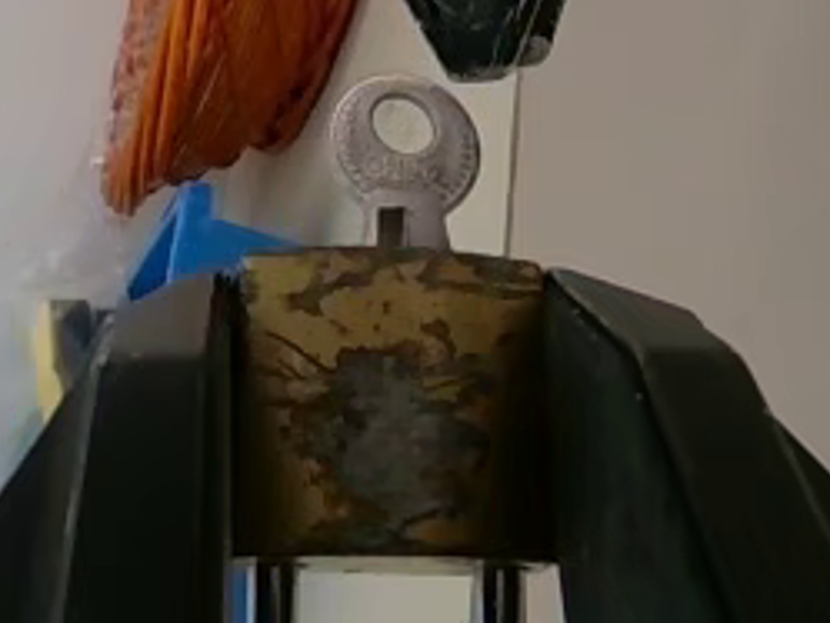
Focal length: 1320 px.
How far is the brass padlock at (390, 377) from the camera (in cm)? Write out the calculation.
True size ~ 2.2 cm
Edges: (387, 557), (393, 250)
Apparent size = sqrt((393 - 387)**2 + (557 - 250)**2) = 307 px
Distance = focal length * true size / apparent size = 1320 * 2.2 / 307 = 9.5 cm
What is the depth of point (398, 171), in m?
0.102
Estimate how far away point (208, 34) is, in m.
0.483
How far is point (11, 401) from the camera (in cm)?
54.3
